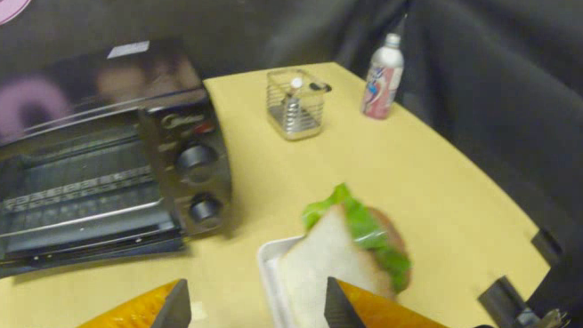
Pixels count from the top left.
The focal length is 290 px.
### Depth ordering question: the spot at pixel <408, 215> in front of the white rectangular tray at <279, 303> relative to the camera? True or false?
False

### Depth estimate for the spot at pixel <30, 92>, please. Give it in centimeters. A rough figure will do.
Approximately 21 centimeters.

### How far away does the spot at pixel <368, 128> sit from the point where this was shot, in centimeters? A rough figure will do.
56 centimeters.

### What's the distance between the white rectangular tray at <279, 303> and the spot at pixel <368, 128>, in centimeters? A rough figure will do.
~42 centimeters

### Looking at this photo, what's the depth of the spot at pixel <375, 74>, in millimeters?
About 523 millimeters.

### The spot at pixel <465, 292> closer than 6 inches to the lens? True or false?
False

